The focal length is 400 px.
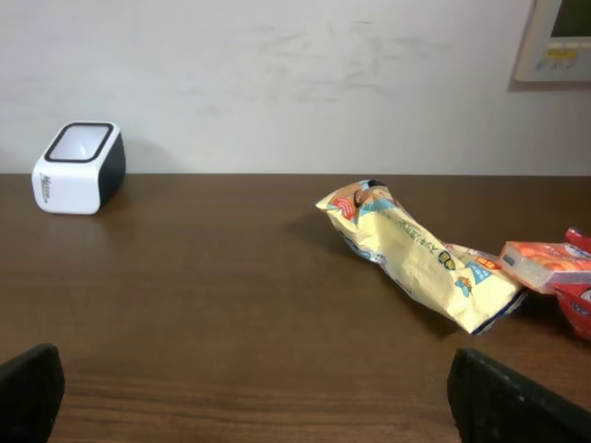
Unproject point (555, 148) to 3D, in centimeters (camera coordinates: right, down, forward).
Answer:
(39.5, -11.2, 65.0)

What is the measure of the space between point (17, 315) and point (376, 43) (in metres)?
0.538

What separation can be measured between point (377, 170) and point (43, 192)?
48.4 cm

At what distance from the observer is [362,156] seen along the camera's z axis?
63.7 cm

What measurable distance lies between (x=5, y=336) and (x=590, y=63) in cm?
76.1

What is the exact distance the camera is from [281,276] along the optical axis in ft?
1.343

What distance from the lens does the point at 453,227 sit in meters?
0.516

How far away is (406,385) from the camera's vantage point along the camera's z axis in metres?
0.303

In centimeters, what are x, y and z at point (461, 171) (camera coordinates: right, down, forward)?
(25.9, -7.9, 66.1)

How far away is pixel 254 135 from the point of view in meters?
0.610

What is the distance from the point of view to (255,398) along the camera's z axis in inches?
11.12

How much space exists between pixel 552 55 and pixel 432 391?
50.2cm

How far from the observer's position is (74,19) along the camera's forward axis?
514mm

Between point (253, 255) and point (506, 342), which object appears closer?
point (506, 342)

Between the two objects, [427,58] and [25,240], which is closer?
[25,240]

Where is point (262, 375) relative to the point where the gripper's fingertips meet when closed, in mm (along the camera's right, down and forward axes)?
(-15, 82, 206)

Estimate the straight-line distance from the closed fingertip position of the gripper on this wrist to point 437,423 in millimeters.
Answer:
233

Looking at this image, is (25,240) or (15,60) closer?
(25,240)

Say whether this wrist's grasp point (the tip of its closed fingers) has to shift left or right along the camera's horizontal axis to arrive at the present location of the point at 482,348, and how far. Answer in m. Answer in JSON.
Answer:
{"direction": "right", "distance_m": 0.160}

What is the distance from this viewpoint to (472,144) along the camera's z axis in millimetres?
638

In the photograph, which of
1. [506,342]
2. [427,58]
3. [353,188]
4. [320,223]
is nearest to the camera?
[506,342]

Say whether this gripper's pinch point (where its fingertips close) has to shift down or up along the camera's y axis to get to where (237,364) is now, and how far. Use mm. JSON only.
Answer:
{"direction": "down", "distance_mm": 77}

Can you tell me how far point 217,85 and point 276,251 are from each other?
10.93 inches

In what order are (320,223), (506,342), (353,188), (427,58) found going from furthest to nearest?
(427,58) → (320,223) → (353,188) → (506,342)

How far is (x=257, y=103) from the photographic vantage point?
587 mm

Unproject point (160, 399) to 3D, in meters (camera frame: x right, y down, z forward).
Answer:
(-0.096, 0.127, 0.275)

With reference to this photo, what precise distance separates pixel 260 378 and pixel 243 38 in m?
0.447
